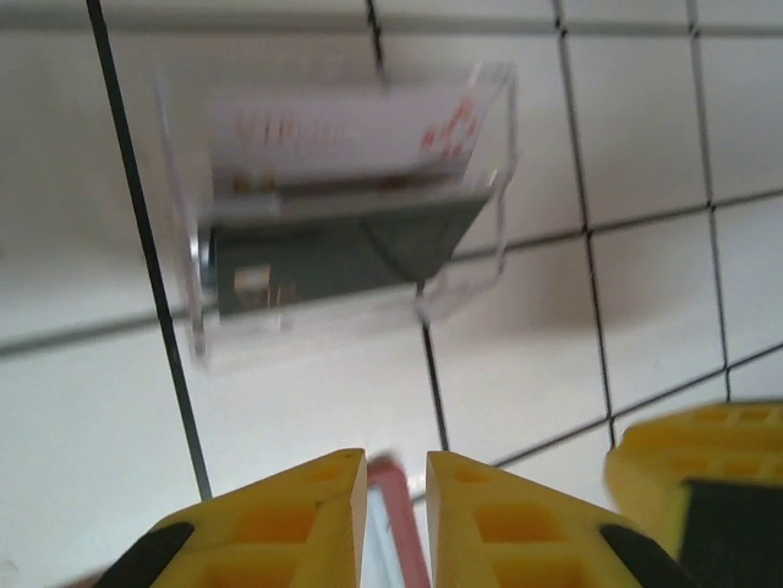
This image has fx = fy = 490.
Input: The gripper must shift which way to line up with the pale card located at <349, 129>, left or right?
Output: left
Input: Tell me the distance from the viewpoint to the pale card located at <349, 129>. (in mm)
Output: 141
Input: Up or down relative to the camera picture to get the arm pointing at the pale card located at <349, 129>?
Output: up
